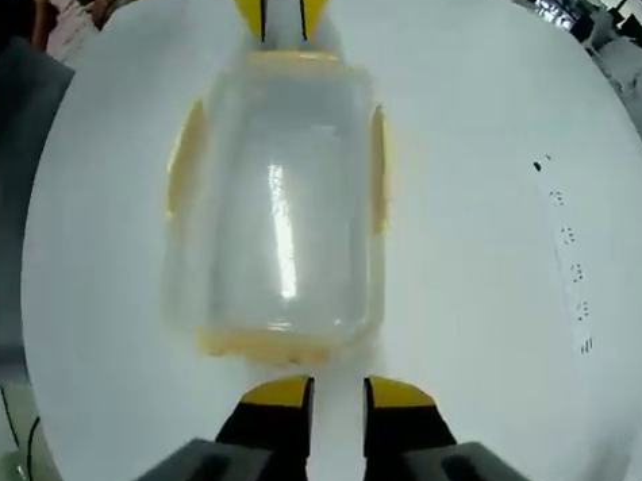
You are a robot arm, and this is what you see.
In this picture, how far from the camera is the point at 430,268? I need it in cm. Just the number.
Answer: 20.7
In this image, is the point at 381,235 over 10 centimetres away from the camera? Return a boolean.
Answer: True
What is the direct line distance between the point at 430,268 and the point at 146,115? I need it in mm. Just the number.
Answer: 303
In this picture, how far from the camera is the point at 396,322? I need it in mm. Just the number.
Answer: 195
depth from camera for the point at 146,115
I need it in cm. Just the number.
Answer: 22.9
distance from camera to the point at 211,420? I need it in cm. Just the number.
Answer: 16.7
